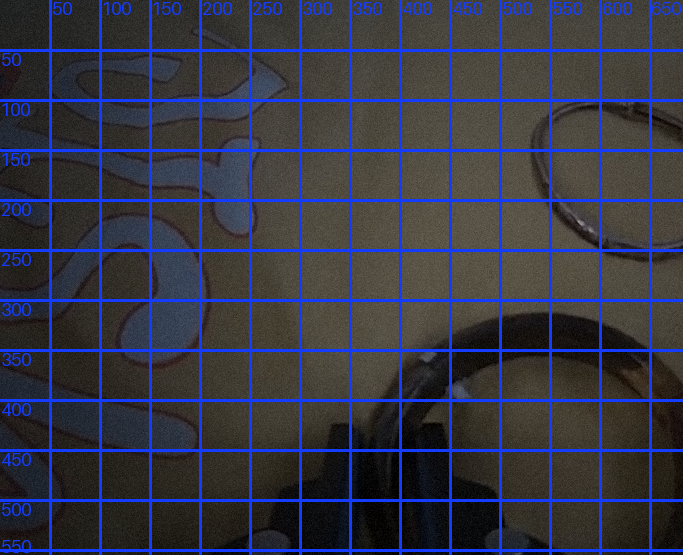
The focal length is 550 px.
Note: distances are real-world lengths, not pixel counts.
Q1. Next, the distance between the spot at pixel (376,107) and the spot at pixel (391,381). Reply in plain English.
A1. In the real scene, the spot at pixel (376,107) and the spot at pixel (391,381) are separated by 4 in, point to point.

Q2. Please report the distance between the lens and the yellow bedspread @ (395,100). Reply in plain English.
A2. From where the picture was taken, the yellow bedspread @ (395,100) is about 7 in away.

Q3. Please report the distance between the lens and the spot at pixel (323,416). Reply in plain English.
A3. The range from the camera to the spot at pixel (323,416) is 4 in.

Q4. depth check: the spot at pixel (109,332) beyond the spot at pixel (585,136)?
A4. no

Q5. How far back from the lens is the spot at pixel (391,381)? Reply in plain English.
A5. The spot at pixel (391,381) is at a depth of 5 in.

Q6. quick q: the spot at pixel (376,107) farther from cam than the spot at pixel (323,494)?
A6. yes

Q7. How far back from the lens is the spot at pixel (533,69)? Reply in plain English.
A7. The depth of the spot at pixel (533,69) is 7 in.

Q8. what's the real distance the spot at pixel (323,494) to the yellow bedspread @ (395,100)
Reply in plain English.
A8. Going straight from the spot at pixel (323,494) to the yellow bedspread @ (395,100) covers 5 in.

